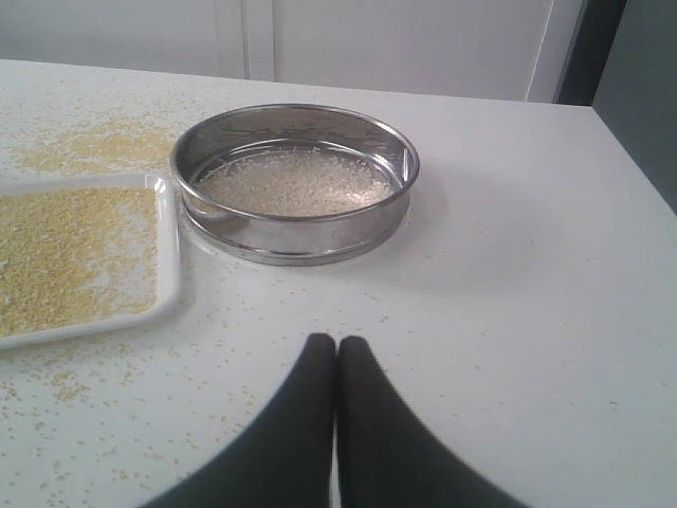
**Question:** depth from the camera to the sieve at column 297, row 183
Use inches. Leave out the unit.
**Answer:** 19.5

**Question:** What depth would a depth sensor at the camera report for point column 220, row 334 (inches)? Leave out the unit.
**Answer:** 13.5

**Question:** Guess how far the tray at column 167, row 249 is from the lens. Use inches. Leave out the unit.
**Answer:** 15.9

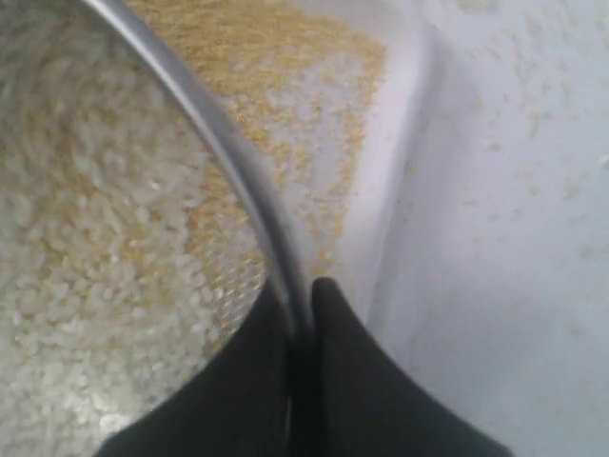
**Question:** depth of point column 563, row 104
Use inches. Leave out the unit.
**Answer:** 6.9

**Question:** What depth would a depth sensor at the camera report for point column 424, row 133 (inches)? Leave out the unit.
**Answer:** 7.3

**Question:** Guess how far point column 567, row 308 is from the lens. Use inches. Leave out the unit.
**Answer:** 7.3

